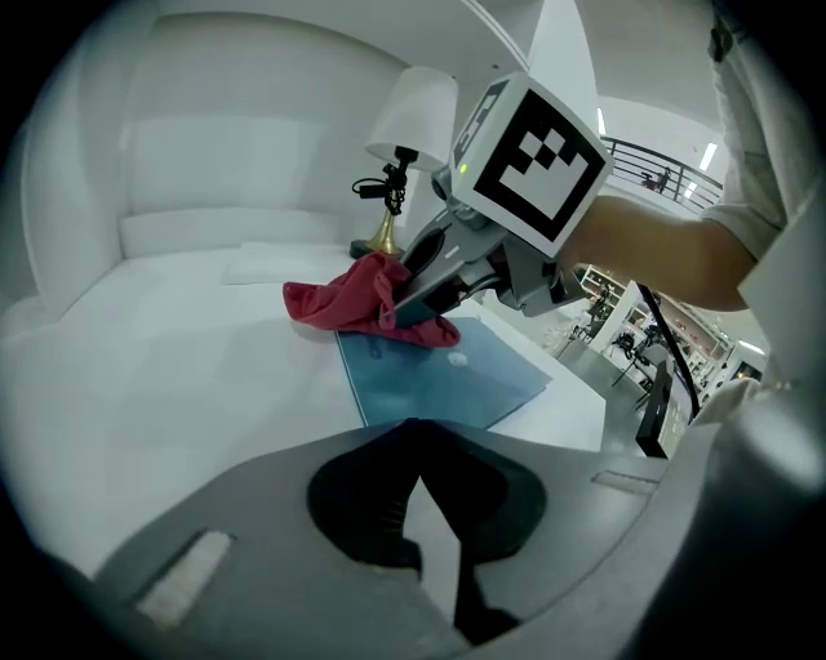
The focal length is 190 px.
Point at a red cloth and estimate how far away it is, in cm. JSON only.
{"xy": [356, 300], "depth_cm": 14.7}
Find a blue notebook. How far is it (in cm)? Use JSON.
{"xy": [478, 382], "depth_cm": 17.0}
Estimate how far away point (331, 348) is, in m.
0.16
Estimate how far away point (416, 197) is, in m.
0.47
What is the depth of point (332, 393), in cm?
12.4
